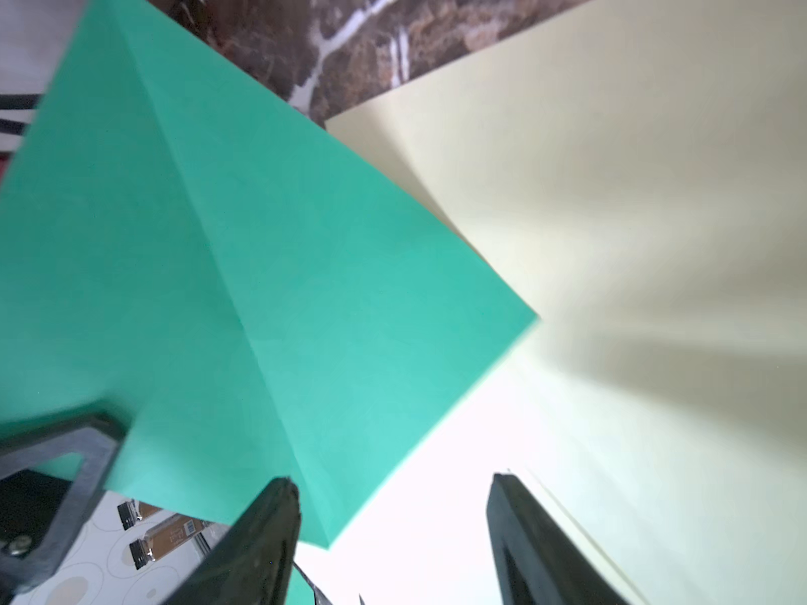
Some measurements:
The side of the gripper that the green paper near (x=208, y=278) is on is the left.
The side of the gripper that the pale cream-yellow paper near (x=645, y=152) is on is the right.
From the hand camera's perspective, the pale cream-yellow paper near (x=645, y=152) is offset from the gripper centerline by 8 centimeters up.
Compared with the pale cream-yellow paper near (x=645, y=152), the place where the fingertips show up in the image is lower.
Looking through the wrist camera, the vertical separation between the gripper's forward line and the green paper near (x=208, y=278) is 4 centimeters up.
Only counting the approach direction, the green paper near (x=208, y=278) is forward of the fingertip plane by 4 centimeters.
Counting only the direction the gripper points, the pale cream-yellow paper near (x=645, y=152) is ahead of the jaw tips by 3 centimeters.
